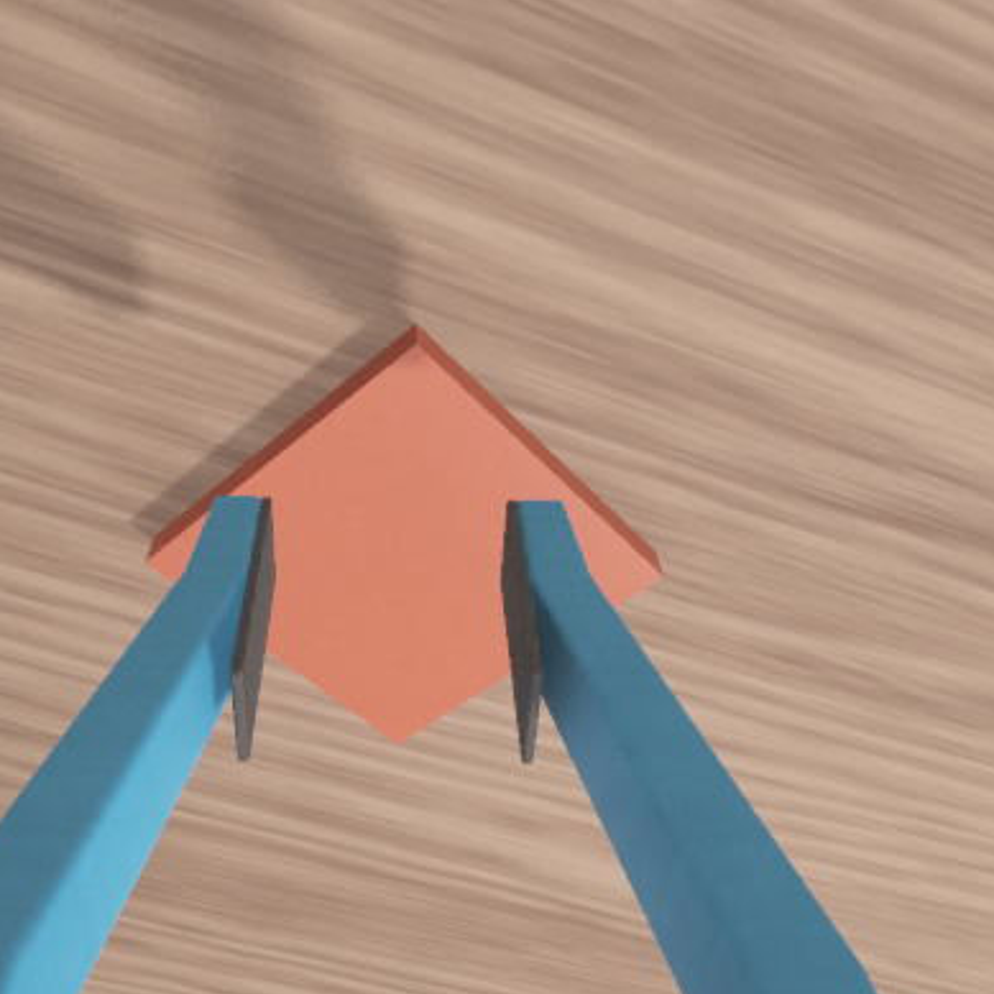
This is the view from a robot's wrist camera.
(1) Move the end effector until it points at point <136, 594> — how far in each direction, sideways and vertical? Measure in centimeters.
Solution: Left by 6.1 centimetres, down by 5.6 centimetres
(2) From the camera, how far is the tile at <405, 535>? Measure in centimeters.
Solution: Approx. 23.1 centimetres
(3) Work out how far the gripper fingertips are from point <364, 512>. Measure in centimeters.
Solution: Approx. 4.6 centimetres
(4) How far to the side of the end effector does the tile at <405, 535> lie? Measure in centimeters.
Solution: Right by 0.3 centimetres
